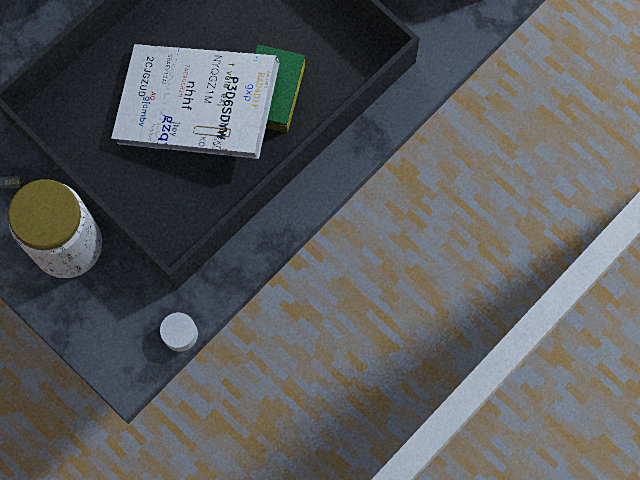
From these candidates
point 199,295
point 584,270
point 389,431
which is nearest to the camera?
point 584,270

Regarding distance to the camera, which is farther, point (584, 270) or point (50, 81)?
point (50, 81)

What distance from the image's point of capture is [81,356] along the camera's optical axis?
60.59 inches

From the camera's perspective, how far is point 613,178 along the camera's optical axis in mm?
2302

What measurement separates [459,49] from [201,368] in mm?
827

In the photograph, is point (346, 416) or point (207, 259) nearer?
point (207, 259)

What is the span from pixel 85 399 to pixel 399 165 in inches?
26.06

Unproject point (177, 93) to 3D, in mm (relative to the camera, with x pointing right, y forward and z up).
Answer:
(-168, 1576, 173)

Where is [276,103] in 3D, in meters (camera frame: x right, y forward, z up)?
(-0.051, 1.576, 0.161)

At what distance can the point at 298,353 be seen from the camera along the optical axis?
222.9 centimetres

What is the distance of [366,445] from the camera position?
219.1 centimetres

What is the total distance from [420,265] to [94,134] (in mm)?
814

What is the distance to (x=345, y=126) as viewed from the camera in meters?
1.595

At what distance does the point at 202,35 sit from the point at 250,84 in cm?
11.9

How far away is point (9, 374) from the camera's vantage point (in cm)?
222.2

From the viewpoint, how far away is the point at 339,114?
5.023 feet

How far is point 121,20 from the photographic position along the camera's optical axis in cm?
163.8
